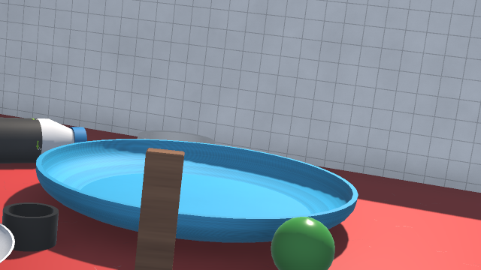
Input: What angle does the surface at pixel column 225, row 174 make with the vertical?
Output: 70 deg
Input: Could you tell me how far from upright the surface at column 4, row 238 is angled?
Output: 51 deg
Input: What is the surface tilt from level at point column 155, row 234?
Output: 90 deg
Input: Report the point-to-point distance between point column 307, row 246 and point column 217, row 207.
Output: 7 in
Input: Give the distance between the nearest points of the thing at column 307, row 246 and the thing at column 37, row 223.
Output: 6 in
